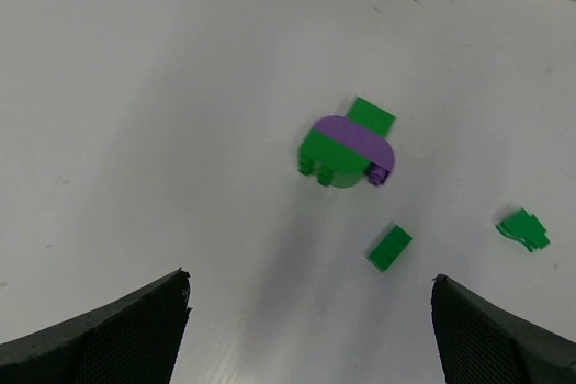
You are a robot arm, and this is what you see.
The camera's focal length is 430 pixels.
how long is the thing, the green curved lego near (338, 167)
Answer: 4.6 cm
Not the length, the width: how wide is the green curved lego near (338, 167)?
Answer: 3.2 cm
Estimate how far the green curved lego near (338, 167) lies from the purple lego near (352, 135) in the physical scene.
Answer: 2.5 cm
